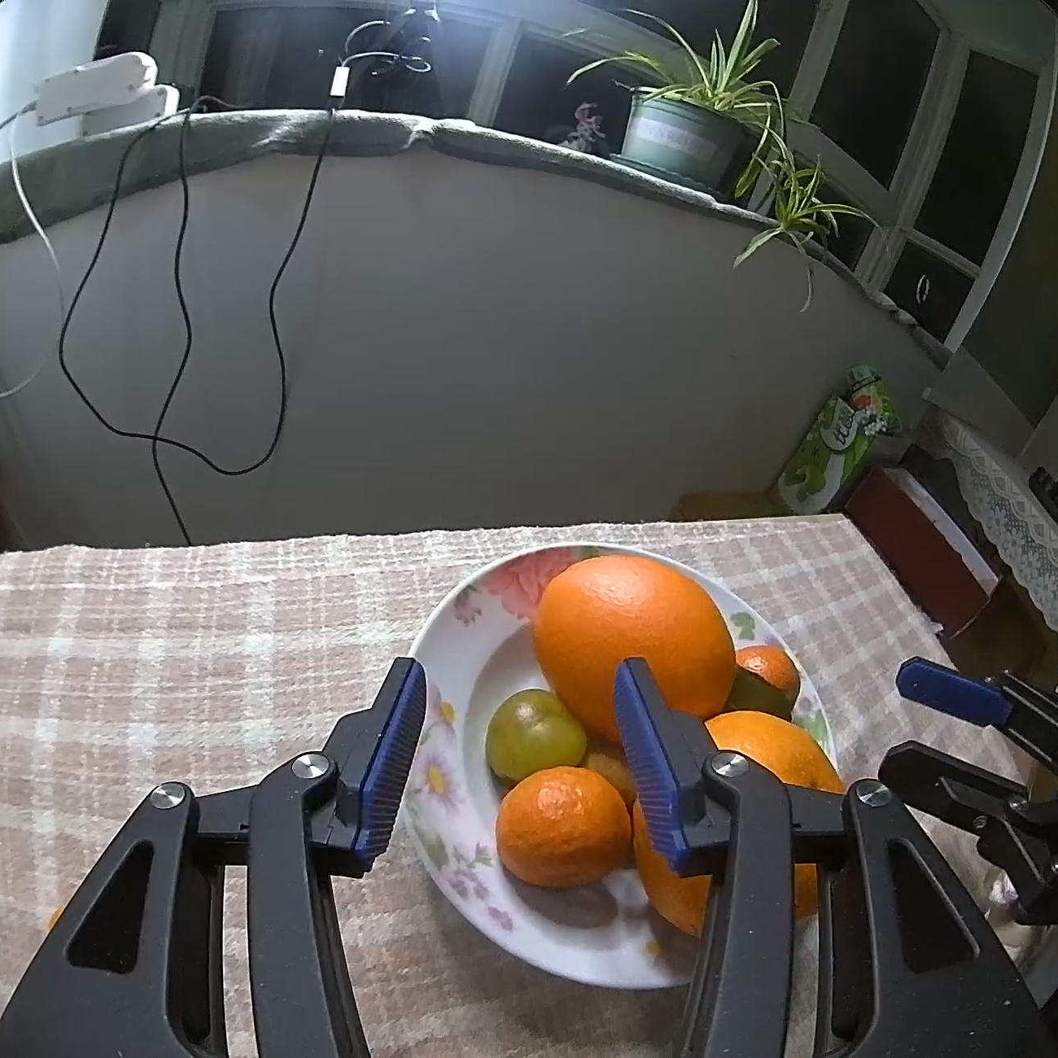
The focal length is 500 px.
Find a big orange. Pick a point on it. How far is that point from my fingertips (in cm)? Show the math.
Where the fingertips would meet: at (519, 670), depth ~ 13.1 cm
Big orange: at (632, 644), depth ~ 14.9 cm
Ahead = object depth - fingertip depth = 14.9 - 13.1 = 1.8 cm
Right of the fingertips ~ 3.5 cm
Down from the fingertips ~ -0.3 cm
Straight-line distance = sqrt(ahead**2 + right**2 + down**2) = sqrt(1.8**2 + 3.5**2 + (-0.3)**2) = 3.9 cm
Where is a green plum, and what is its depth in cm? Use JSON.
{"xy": [535, 733], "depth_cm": 14.9}
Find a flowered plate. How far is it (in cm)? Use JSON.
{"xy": [441, 652], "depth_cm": 16.7}
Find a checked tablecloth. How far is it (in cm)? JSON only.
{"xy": [124, 652], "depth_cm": 15.4}
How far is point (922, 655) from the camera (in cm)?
28.1
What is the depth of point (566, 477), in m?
0.663
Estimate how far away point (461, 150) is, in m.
0.326
